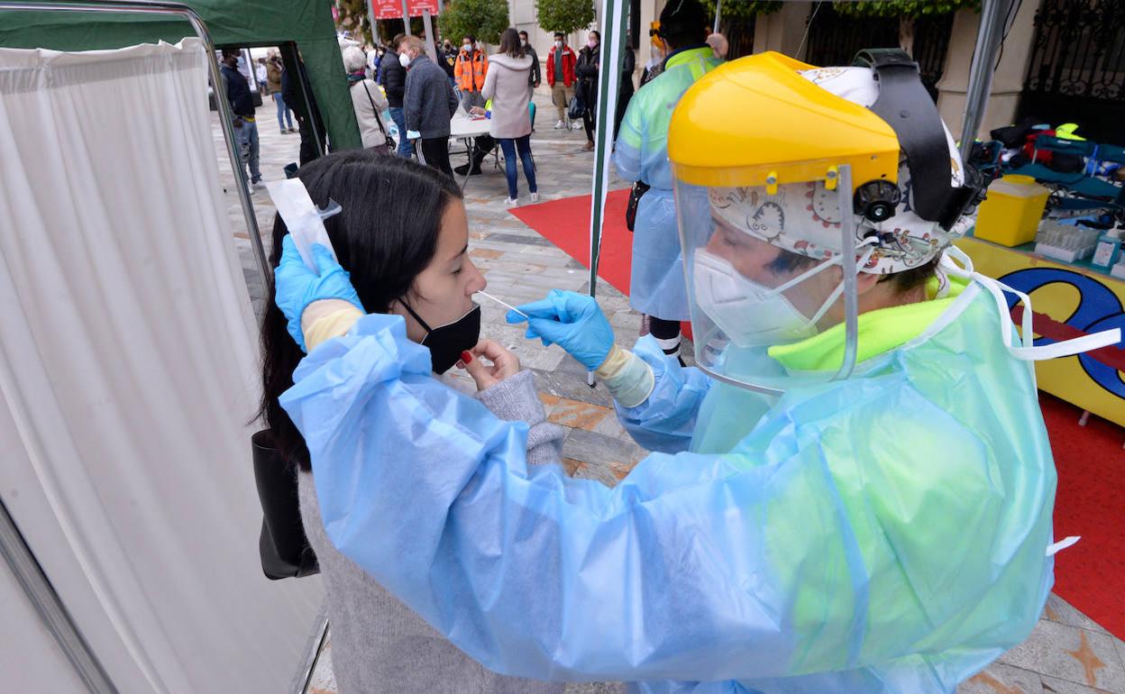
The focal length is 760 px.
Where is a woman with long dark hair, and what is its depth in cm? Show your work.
Location: (436, 316)
Edge pixels: (391, 159), (405, 689)
Size in the image = √((405 − 391)² + (689 − 159)²) = 530 px
Physical size ≈ 59.1 cm
Distance from the camera = focal length × physical size / size in the image = 760 × 59.1 / 530 = 84.7 cm
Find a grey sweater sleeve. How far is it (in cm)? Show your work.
Location: (526, 411)
Edge pixels: (499, 381), (561, 461)
Size in the image = √((561 − 499)² + (461 − 381)²) = 101 px
Physical size ≈ 10.1 cm
Distance from the camera = focal length × physical size / size in the image = 760 × 10.1 / 101 = 76.0 cm
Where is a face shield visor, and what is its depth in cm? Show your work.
Location: (803, 207)
Edge pixels: (733, 382), (874, 55)
Size in the image = √((874 − 733)² + (382 − 55)²) = 356 px
Physical size ≈ 32.7 cm
Distance from the camera = focal length × physical size / size in the image = 760 × 32.7 / 356 = 69.8 cm
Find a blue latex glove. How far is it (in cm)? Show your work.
Location: (308, 285)
Edge pixels: (289, 333), (323, 246)
Size in the image = √((323 − 289)² + (333 − 246)²) = 93 px
Physical size ≈ 9.1 cm
Distance from the camera = focal length × physical size / size in the image = 760 × 9.1 / 93 = 74.4 cm
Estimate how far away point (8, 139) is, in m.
0.943
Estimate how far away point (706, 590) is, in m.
0.585
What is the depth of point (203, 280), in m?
1.371
